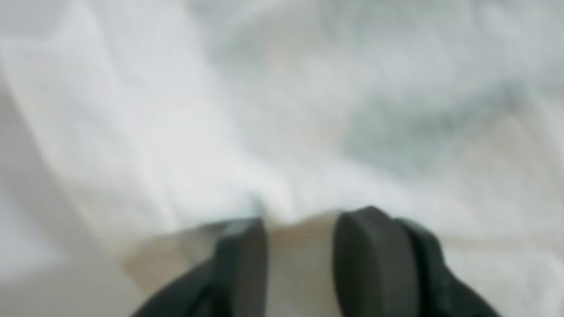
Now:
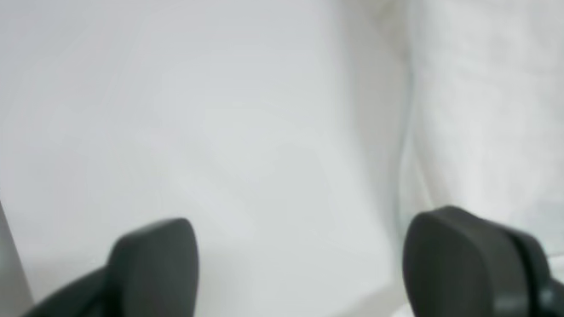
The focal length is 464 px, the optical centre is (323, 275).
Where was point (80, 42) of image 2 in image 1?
out of view
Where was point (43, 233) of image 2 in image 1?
out of view
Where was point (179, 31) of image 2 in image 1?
out of view
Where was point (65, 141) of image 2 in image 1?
out of view
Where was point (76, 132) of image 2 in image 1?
out of view
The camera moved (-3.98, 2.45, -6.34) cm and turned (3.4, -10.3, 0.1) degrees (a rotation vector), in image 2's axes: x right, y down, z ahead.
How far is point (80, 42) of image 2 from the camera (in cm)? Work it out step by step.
Match in image 1: out of view, so can't triangulate
Depth by eye ~ 25.1 cm
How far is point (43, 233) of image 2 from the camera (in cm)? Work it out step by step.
Match in image 1: out of view, so can't triangulate
Depth by eye ~ 28.7 cm
